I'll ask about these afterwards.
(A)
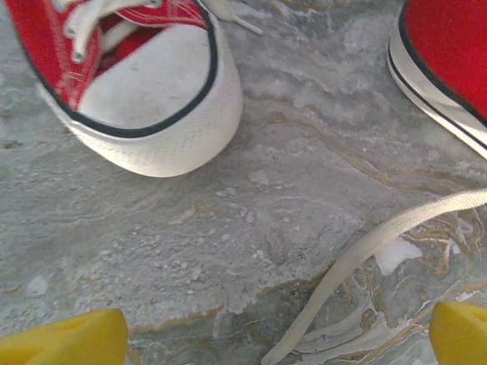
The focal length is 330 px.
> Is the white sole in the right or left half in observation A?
right
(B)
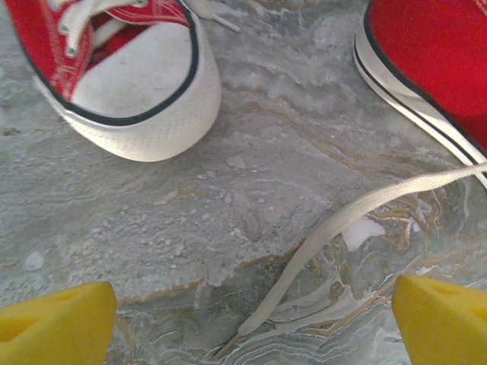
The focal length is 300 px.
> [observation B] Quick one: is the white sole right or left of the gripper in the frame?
right
